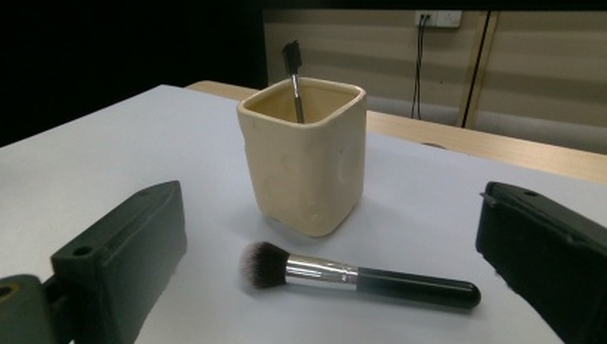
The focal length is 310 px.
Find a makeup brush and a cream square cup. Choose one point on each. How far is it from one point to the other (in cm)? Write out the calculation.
Makeup brush: pixel (275, 268), depth ≈ 22.0 cm
Cream square cup: pixel (307, 155), depth ≈ 21.1 cm
Difference in the image plane ≈ 8.3 cm
Depth difference = 22.0 − 21.1 = 0.9 cm
Straight-line distance = √(difference in the image plane² + depth difference²) = √(8.3² + 0.9²) = 8.3 cm
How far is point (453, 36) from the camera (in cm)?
124.0
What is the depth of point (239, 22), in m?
1.286
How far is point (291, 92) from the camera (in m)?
0.280
